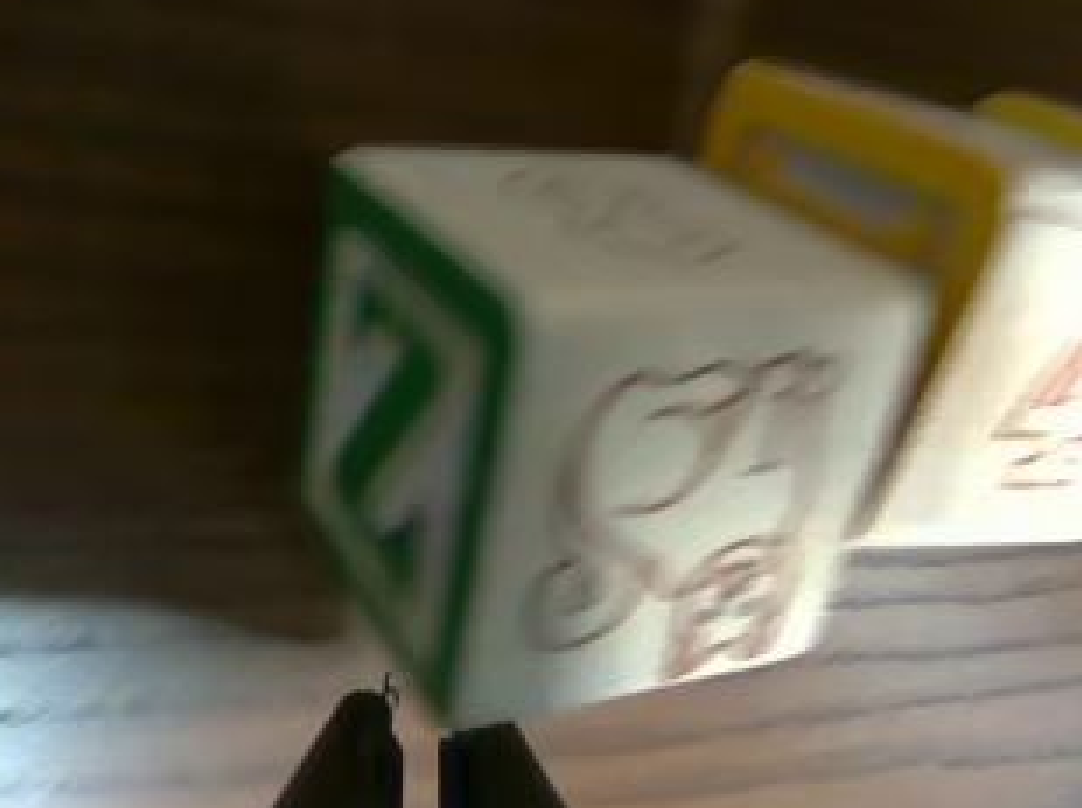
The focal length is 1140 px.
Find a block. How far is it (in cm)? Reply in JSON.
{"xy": [611, 355], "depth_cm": 6.1}
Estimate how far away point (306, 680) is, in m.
0.104
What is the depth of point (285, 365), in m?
0.089
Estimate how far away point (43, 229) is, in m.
0.077
